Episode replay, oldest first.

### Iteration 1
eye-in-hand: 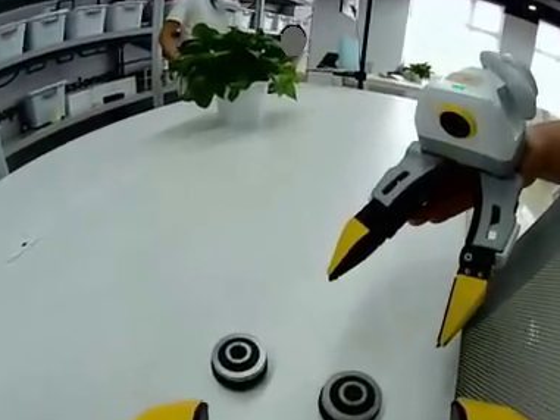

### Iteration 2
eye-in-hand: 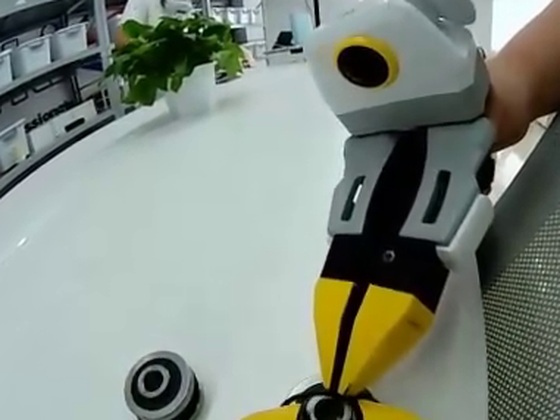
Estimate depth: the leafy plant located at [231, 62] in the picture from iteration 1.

About 739mm.

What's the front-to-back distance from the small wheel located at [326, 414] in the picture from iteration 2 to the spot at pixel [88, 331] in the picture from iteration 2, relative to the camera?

About 83mm.

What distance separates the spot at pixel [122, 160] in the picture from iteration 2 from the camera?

About 551mm.

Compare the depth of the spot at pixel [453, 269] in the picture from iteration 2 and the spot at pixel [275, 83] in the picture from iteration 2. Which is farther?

The spot at pixel [275, 83] in the picture from iteration 2.

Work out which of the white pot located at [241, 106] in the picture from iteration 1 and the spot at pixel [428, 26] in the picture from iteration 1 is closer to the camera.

The white pot located at [241, 106] in the picture from iteration 1.

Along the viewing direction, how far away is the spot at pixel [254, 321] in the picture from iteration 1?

About 259mm.

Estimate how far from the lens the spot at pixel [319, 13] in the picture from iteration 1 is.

About 4771mm.

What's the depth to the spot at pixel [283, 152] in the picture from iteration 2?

About 413mm.

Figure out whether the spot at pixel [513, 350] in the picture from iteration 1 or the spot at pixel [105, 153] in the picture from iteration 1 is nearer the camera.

The spot at pixel [513, 350] in the picture from iteration 1.

